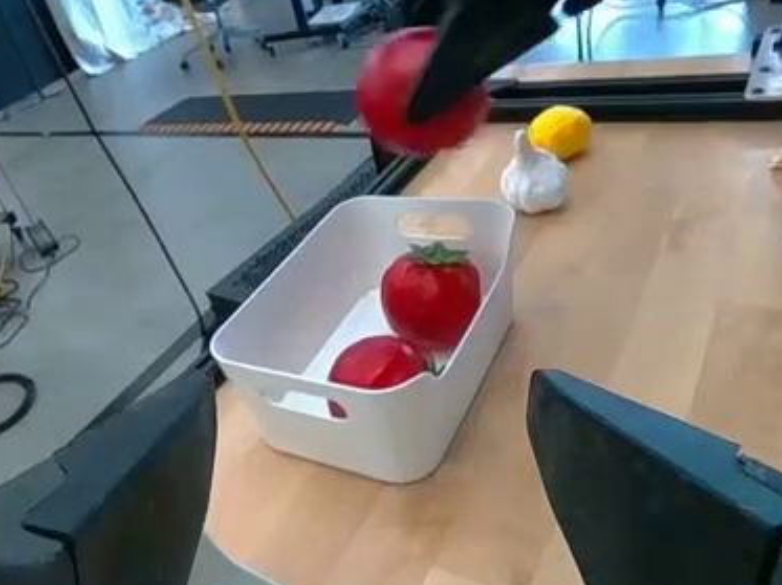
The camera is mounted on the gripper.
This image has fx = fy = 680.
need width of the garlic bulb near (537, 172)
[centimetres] 5.3 centimetres.
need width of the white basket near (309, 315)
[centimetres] 15.2 centimetres.
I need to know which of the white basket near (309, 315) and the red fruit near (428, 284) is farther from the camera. The white basket.
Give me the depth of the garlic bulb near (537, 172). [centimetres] 58.1 centimetres.
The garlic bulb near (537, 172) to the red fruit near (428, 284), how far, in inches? 9.0 inches.
